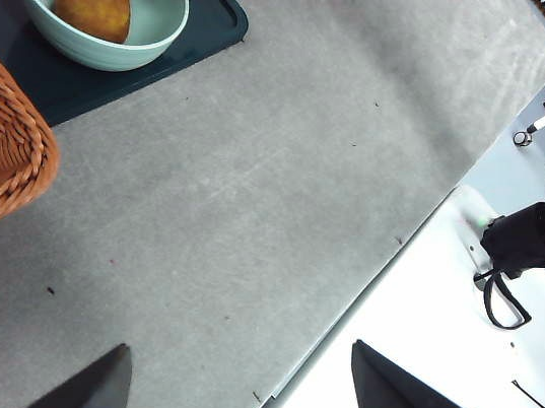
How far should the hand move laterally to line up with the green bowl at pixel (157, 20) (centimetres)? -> 6.9 left
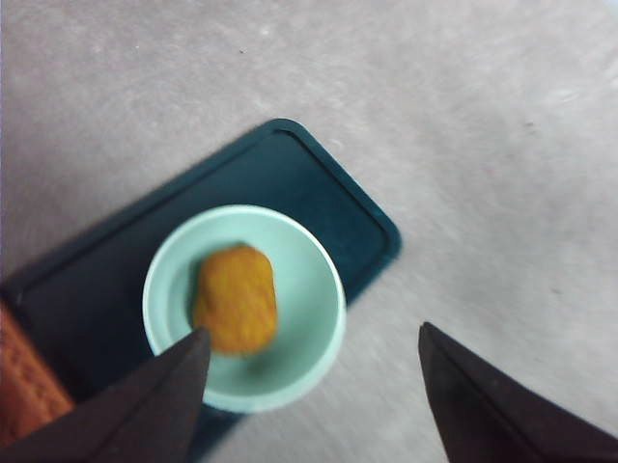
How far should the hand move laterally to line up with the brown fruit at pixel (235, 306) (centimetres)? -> 5.3 left
